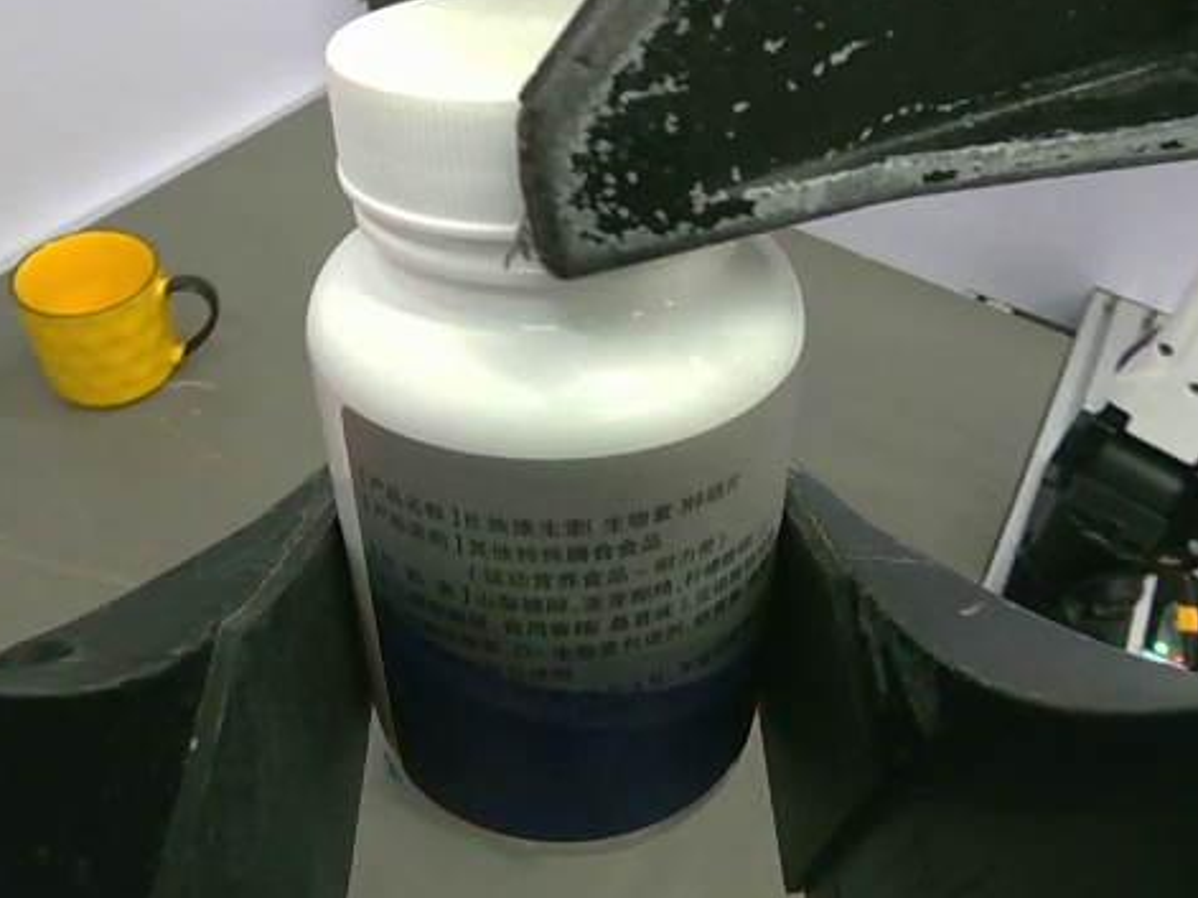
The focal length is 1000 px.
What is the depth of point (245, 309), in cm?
73.9
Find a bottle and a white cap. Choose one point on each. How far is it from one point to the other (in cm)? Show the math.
Bottle: pixel (560, 451), depth ≈ 8.2 cm
White cap: pixel (426, 75), depth ≈ 7.8 cm
Difference across the image ≈ 3.2 cm
Depth difference = 8.2 - 7.8 = 0.4 cm
Distance = sqrt(difference across the image^2 + depth difference^2) = sqrt(3.2^2 + 0.4^2) = 3.2 cm
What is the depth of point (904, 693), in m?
0.077
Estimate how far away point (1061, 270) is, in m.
0.826
